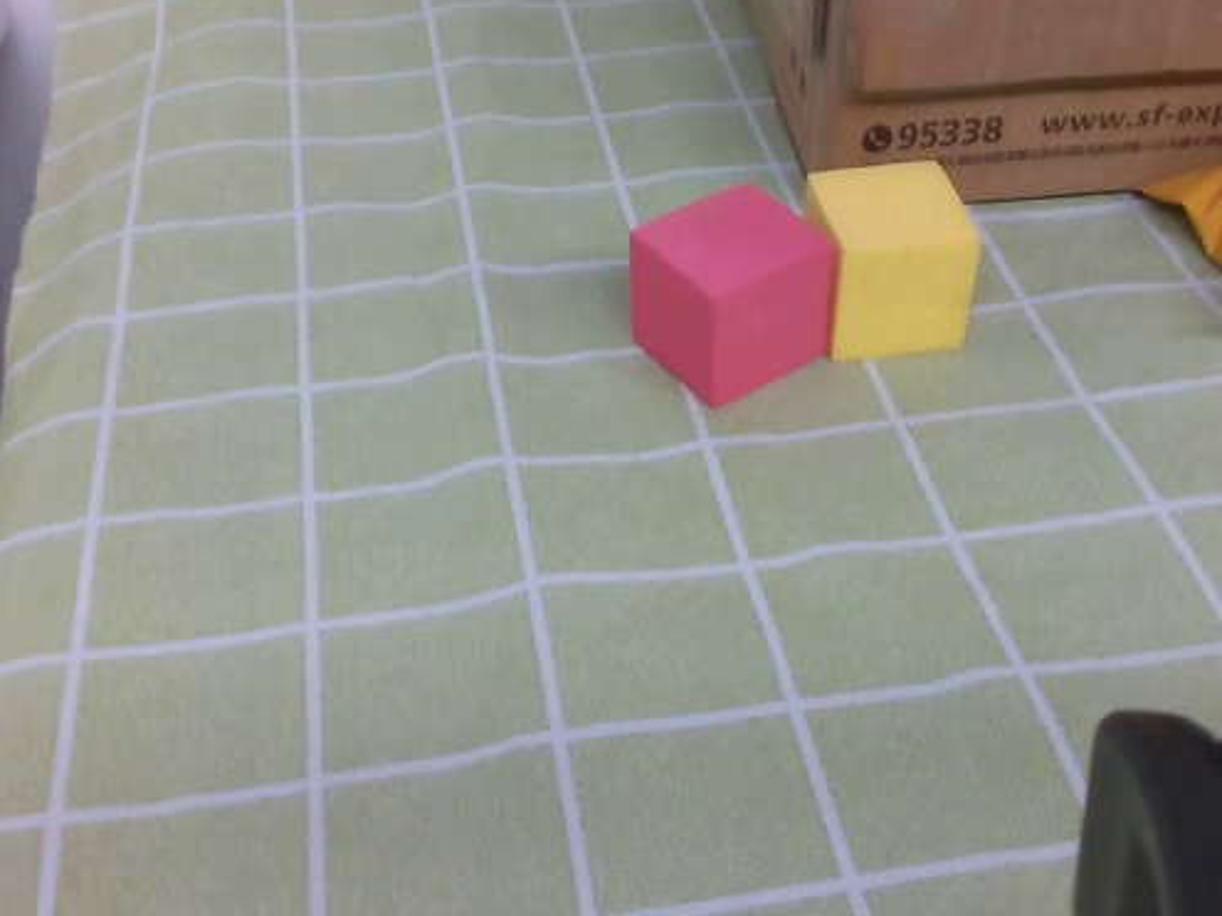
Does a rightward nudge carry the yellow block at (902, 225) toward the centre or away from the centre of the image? away from the centre
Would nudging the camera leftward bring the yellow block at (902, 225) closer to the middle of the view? no
